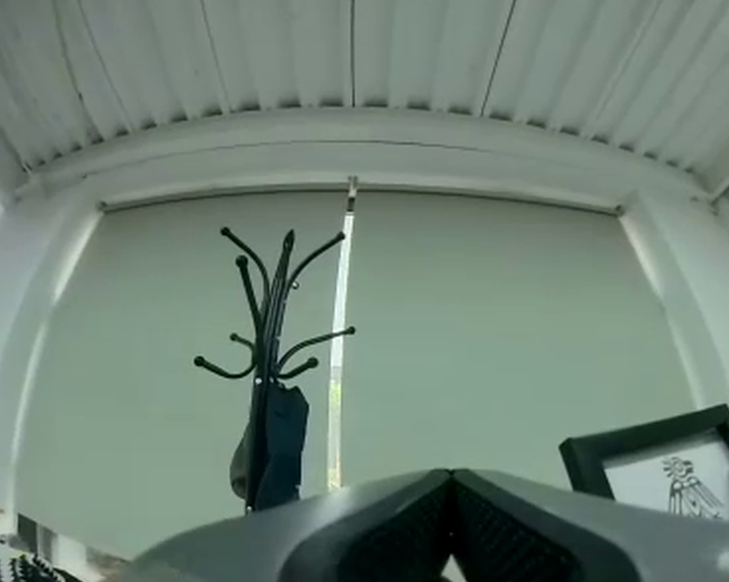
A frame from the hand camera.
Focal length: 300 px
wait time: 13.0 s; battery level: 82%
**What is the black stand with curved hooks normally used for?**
It is normally used for hanging coats, hats and bags.

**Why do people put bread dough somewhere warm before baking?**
Warmth helps the yeast make the dough rise.

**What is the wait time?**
The wait time is 13.0 s.

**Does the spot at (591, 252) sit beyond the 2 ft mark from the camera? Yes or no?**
Yes.

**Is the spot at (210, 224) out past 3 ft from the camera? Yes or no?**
Yes.

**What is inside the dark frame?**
A line drawing on a white background is inside the dark frame.

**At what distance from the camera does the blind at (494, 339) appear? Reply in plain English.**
The picture puts the blind at (494, 339) at a depth of 3.7 ft.

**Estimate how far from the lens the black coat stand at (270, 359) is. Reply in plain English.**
The camera sees the black coat stand at (270, 359) at a depth of 2.0 ft.

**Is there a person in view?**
No, there is no person in view.

